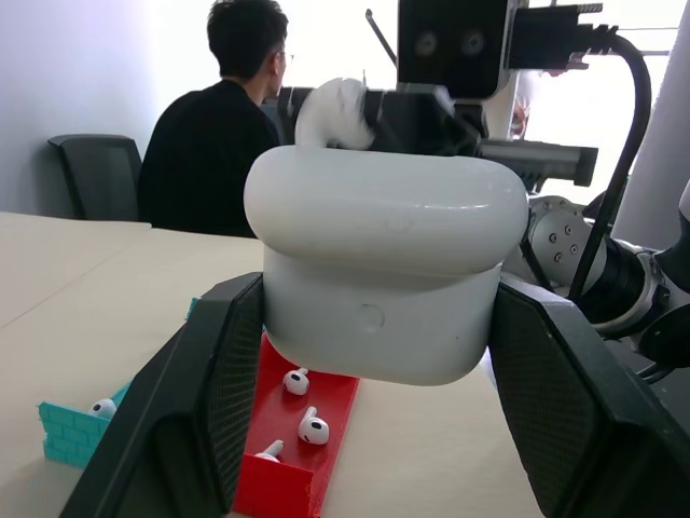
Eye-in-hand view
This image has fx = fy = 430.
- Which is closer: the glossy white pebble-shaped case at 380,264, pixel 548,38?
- the glossy white pebble-shaped case at 380,264
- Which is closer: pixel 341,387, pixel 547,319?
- pixel 547,319
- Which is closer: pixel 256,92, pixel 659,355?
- pixel 659,355
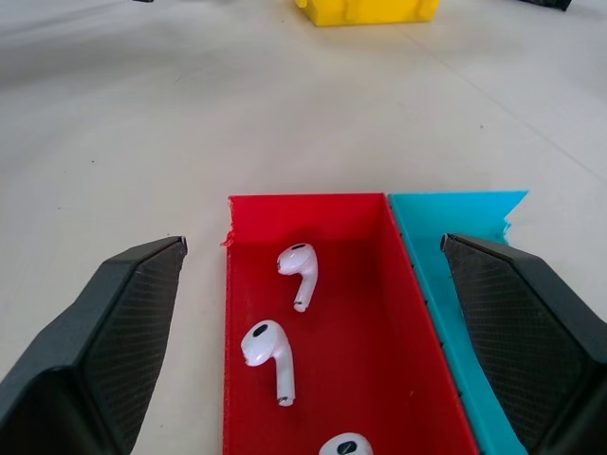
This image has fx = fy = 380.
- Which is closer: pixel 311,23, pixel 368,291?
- pixel 368,291
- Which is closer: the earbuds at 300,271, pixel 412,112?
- the earbuds at 300,271
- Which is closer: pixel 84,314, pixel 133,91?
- pixel 84,314
